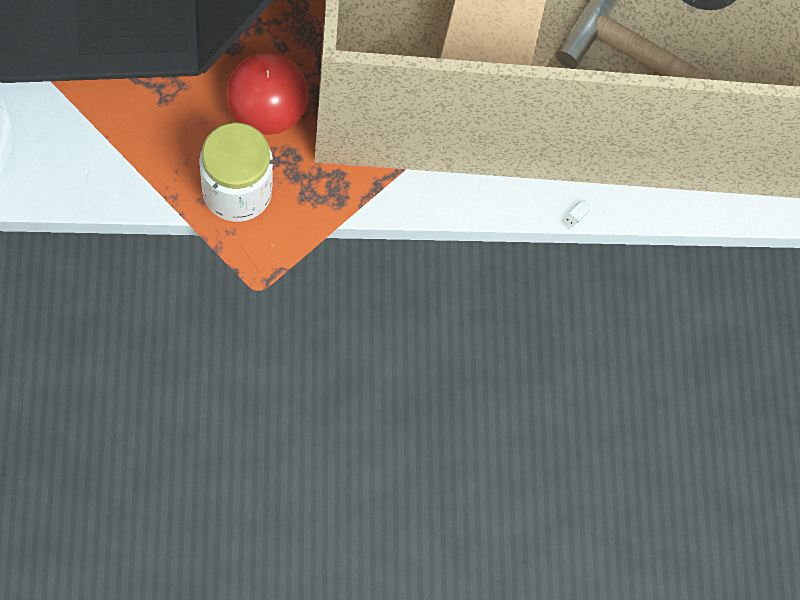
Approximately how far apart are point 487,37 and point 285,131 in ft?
0.75

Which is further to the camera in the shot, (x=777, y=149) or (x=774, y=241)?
(x=774, y=241)

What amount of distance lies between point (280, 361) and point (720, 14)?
2.682 ft

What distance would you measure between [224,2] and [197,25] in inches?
2.65

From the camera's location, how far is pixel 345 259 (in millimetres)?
2246

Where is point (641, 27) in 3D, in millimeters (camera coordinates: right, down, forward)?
(259, -292, 1675)

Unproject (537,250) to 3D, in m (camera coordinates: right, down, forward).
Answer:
(0.200, -0.072, 2.276)

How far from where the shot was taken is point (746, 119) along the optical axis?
1.46 metres

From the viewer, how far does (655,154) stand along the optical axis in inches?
60.68

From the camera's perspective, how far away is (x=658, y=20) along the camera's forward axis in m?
1.68

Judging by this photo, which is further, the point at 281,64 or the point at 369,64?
the point at 281,64

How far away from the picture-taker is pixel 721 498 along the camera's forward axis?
2.18m

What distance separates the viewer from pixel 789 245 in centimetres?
163.2

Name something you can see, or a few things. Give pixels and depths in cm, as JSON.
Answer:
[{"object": "jar", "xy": [236, 172], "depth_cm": 148.1}]

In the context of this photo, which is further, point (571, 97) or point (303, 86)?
point (303, 86)

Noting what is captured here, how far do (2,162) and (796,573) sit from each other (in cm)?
122.6

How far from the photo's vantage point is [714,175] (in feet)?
5.19

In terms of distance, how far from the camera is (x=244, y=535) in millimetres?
2104
